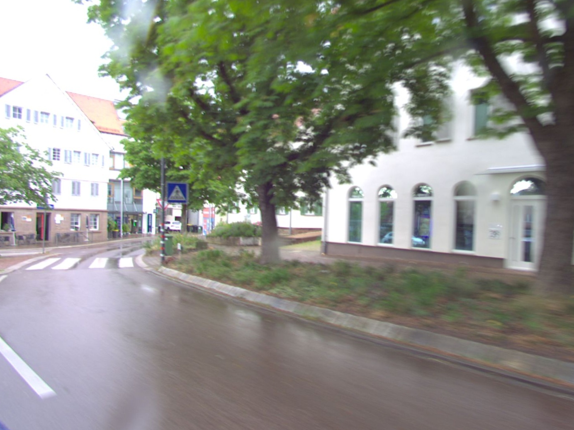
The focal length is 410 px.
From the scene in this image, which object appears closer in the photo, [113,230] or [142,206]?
[113,230]

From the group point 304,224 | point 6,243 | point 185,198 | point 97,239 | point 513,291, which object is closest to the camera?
point 513,291

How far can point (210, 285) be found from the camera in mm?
10576

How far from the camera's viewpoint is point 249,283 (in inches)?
382

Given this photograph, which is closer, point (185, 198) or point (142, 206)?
point (185, 198)

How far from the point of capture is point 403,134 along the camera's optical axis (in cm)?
955

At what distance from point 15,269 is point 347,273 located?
13.0m

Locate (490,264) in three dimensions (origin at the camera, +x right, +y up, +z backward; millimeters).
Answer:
(6580, -1573, -12848)

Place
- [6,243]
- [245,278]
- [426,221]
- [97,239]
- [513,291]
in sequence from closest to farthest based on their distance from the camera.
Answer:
[513,291] < [245,278] < [426,221] < [6,243] < [97,239]

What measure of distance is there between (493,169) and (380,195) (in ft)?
15.6

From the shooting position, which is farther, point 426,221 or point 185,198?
point 185,198

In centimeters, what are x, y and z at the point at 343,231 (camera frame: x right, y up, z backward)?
(253, -73, -1828)

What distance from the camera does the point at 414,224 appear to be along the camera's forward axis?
15.5m

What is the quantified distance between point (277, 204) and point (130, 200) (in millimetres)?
43124

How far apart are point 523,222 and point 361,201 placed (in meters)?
6.75

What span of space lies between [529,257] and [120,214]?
147 feet

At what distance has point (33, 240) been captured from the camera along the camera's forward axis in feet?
109

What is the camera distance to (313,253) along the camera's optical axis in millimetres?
20530

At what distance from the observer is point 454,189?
46.0ft

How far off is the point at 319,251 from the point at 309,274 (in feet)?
36.8

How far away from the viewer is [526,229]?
12160mm

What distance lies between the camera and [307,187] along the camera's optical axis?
11823 millimetres

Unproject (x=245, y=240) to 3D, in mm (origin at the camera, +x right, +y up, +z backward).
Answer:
(-2690, -1681, -27979)
